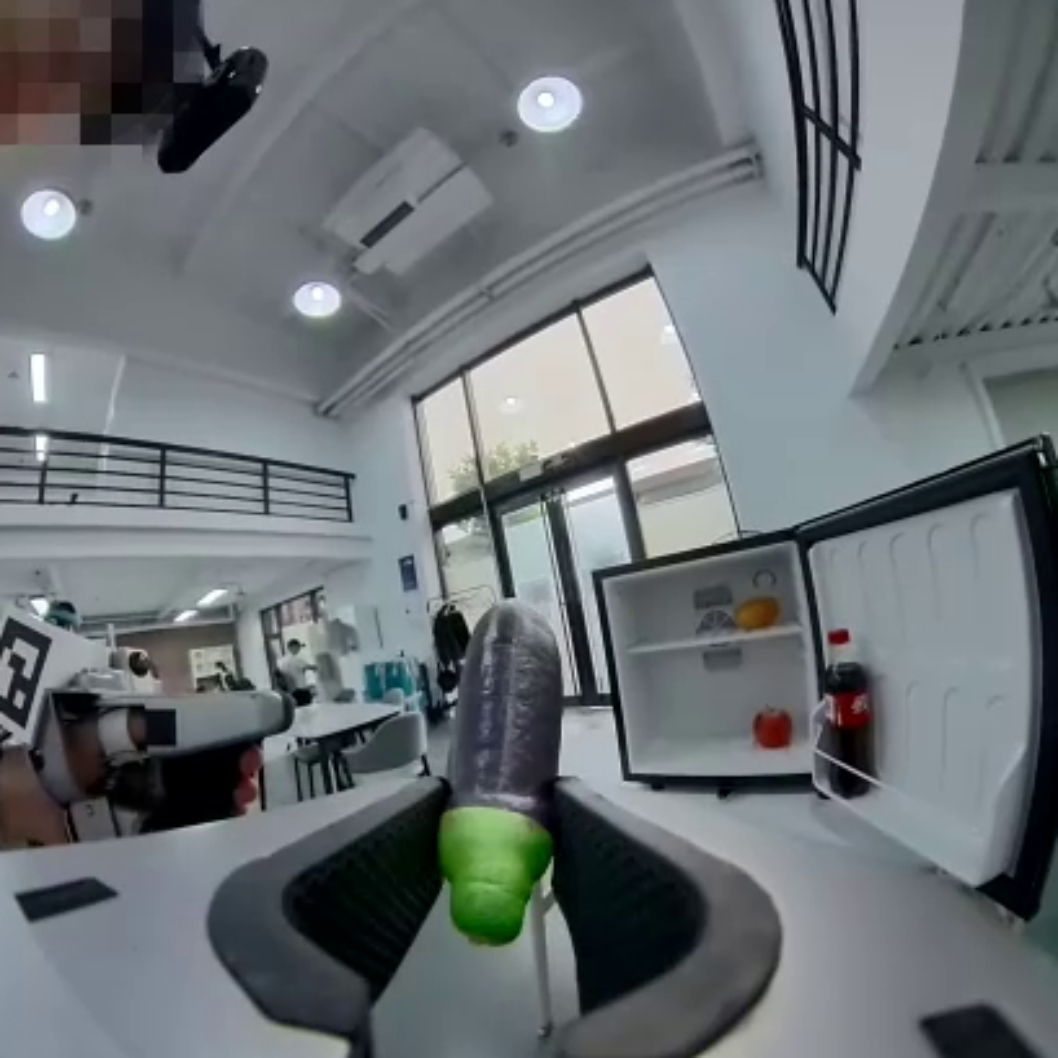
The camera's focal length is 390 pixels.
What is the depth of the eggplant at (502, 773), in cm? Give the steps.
Actual size ≈ 2.9 cm
Endpoints: (449, 768), (555, 778)
Size in pixels = √((555 - 449)² + (778 - 768)²) = 106 px
Distance = focal length · actual size / size in pixels = 390 · 2.9 / 106 = 10.7 cm
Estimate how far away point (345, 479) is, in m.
5.188
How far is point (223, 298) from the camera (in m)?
3.263
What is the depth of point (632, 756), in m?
0.761
